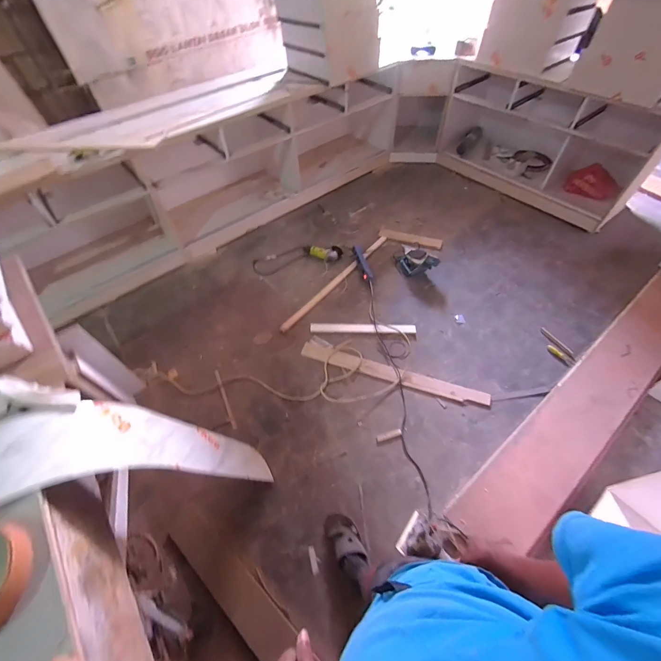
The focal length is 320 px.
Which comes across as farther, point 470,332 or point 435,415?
point 470,332

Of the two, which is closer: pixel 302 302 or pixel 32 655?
pixel 32 655

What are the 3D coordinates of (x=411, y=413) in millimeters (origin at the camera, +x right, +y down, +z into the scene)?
(401, 409, 1558)

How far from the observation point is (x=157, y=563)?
1.242 m

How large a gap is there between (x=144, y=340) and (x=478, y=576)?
2.029 meters

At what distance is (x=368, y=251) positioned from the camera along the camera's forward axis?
2303 mm

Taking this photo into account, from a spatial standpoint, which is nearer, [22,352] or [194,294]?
[22,352]

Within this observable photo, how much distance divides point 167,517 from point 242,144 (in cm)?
243.4

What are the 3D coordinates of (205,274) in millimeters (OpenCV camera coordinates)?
(-913, -408, 2308)

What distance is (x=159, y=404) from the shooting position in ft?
5.278

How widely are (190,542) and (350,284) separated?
1.570 meters

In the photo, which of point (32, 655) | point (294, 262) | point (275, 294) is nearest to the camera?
point (32, 655)

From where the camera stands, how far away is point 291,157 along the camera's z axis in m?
2.484

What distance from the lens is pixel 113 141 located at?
69.10 inches

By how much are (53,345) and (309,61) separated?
2.499m

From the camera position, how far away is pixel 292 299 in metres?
2.052

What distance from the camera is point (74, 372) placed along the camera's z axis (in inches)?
48.69

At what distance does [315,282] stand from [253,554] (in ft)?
5.018

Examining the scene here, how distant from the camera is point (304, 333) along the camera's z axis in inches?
72.93

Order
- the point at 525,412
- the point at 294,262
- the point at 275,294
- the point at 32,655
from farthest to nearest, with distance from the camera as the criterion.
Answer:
the point at 294,262, the point at 275,294, the point at 525,412, the point at 32,655

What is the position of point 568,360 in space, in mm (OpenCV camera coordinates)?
(1325, 168, 1758)

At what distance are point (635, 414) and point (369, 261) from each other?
1.640 metres

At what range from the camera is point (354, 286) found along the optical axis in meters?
2.047
